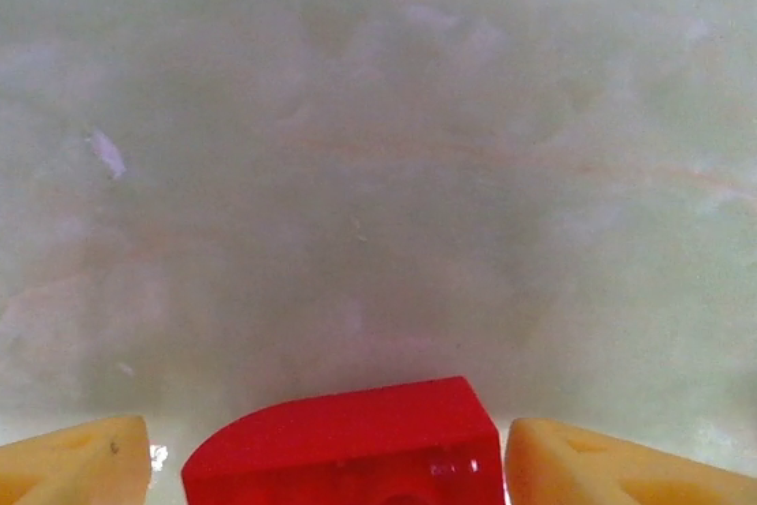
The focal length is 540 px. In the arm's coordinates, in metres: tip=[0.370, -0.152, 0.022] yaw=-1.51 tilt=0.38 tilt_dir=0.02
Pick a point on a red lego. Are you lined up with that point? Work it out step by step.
Red lego: pixel (347, 489)
Spot straight below the gripper: (326, 410)
Error right in the picture ~ 0.003 m
Error up in the picture ~ -0.007 m
Picture right, in the arm's axes = (cos(yaw), sin(yaw)) = (cos(-1.51), sin(-1.51)) = (0.061, -0.998)
Picture up, in the arm's axes = (-sin(yaw), cos(yaw)) = (0.998, 0.061)
Move = error right * picture right + error up * picture up = 0.003 * (0.061, -0.998) + (-0.007) * (0.998, 0.061) = (-0.007, -0.003) m
Target = tip + move = (0.370, -0.152) + (-0.007, -0.003) = (0.363, -0.155) m
Distance to move = sqrt((-0.007)**2 + (-0.003)**2) = 0.008 m
Lined up (within 0.02 m)? 0.008 < 0.02, so yes
